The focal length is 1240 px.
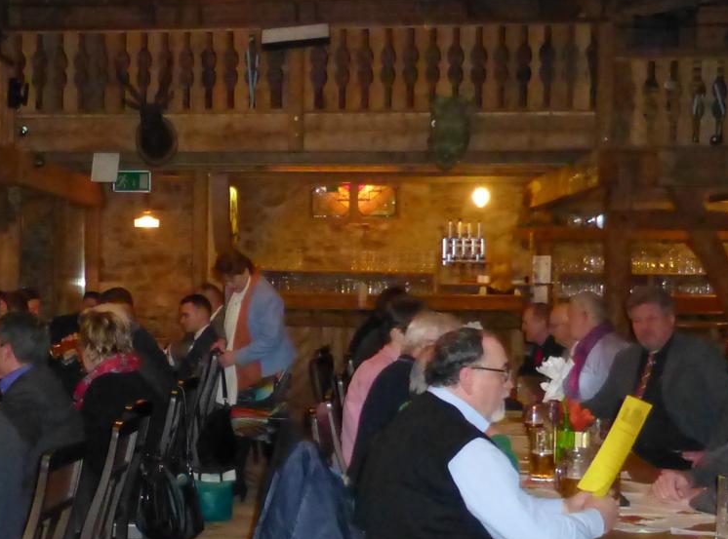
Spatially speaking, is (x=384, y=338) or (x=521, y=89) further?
(x=521, y=89)

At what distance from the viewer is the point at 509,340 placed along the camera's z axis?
42.2 ft

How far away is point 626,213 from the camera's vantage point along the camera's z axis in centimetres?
1075

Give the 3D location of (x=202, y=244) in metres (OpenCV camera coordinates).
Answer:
(-1.73, -0.27, 13.13)

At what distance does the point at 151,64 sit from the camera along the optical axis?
11.0 metres

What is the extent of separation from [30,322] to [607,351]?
280 centimetres

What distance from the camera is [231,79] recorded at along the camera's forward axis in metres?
11.4

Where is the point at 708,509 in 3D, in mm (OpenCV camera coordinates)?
(1064, 745, 3918)

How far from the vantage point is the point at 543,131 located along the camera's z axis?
35.7ft

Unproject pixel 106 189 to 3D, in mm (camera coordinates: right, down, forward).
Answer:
(-3007, -936, 14287)

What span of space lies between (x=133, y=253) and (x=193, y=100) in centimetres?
407

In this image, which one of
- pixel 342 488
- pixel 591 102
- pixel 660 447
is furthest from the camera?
pixel 591 102

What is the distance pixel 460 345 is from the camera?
10.9 ft

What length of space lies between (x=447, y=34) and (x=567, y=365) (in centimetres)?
597

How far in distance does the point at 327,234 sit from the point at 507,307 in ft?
10.9

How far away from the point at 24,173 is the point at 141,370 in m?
5.90

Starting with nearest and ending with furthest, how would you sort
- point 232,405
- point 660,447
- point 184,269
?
point 660,447 → point 232,405 → point 184,269

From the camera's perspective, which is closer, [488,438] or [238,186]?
[488,438]

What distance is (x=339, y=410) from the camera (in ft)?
19.7

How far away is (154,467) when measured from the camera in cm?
513

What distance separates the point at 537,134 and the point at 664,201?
4.11 feet

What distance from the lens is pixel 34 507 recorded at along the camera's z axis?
3317 millimetres

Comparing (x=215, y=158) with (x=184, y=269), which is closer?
(x=215, y=158)
